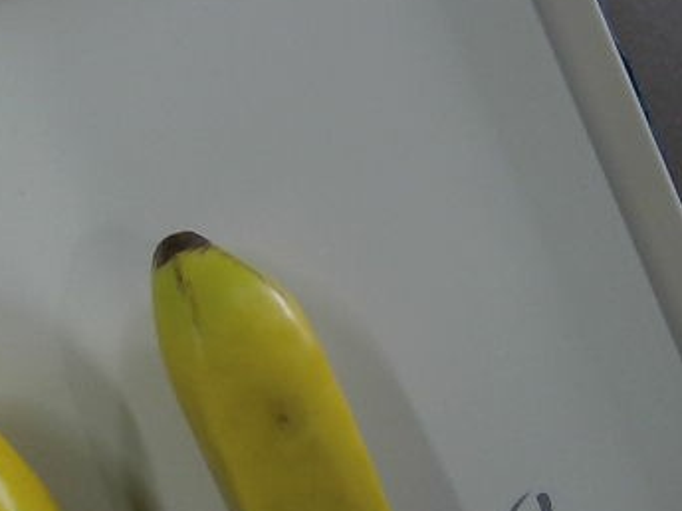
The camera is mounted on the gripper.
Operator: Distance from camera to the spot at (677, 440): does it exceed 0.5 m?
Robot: no
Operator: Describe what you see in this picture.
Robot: A yellow banana-shaped object with a dark tip lies on a pale grey-white surface with a raised edge, and part of another yellow object shows at the lower left.
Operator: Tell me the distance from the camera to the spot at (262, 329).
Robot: 0.200 m
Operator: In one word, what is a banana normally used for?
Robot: Eating
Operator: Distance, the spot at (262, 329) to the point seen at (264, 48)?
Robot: 0.075 m
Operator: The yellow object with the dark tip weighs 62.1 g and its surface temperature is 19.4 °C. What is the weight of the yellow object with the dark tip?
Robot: 62.1 g
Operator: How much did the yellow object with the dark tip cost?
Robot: Can't tell from the photo.
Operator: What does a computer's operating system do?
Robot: It manages the computer's hardware and lets other programs run on it.
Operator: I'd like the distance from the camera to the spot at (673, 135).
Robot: 0.274 m
